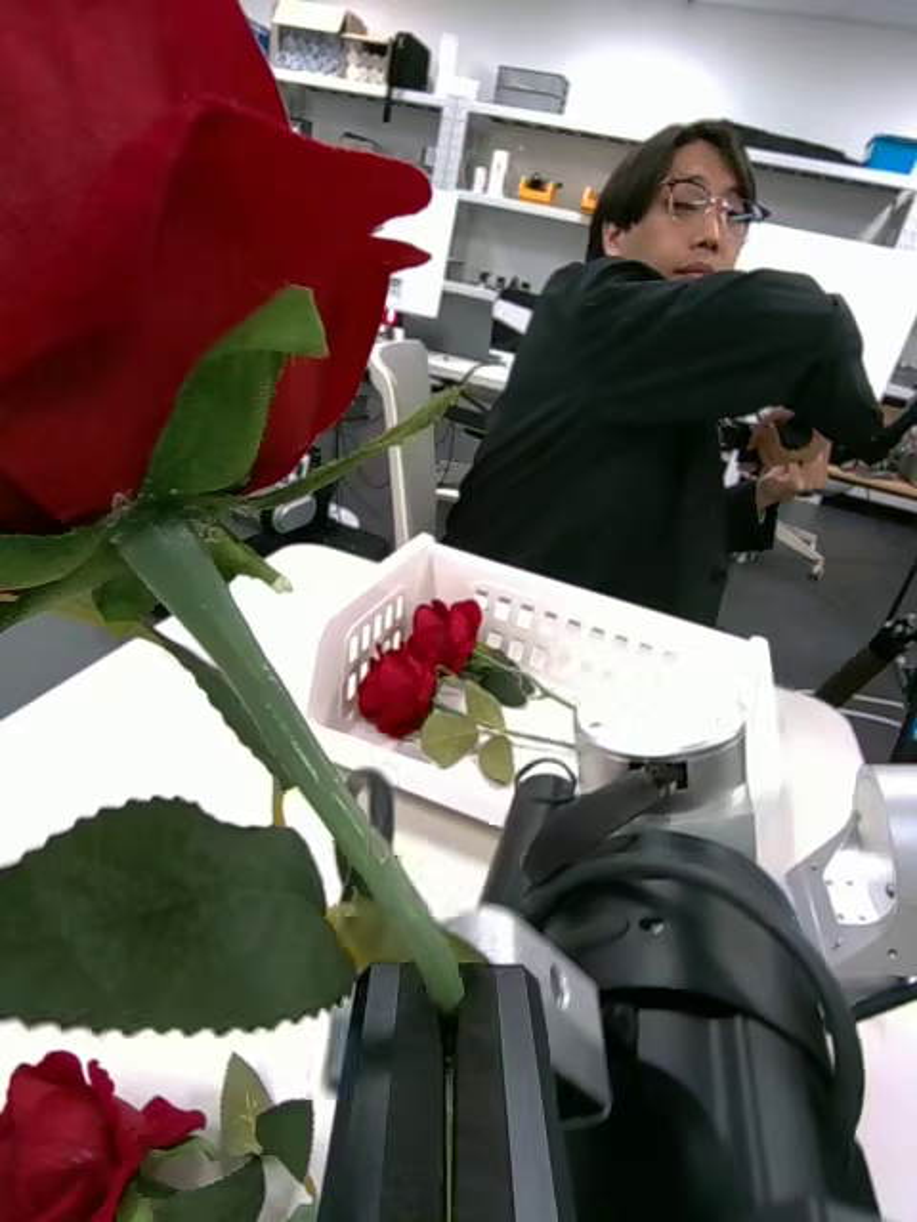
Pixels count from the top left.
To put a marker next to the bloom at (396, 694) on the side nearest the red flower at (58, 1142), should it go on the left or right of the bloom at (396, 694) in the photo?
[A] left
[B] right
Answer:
[A] left
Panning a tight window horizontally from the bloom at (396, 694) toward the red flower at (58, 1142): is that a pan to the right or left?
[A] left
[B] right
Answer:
[A] left
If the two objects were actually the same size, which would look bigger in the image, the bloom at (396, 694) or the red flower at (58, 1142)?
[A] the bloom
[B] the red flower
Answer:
[B] the red flower
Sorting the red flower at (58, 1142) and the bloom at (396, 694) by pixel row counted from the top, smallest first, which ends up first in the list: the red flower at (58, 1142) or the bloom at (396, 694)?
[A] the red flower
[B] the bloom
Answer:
[B] the bloom
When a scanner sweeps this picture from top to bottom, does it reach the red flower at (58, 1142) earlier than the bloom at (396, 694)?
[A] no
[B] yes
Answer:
[A] no
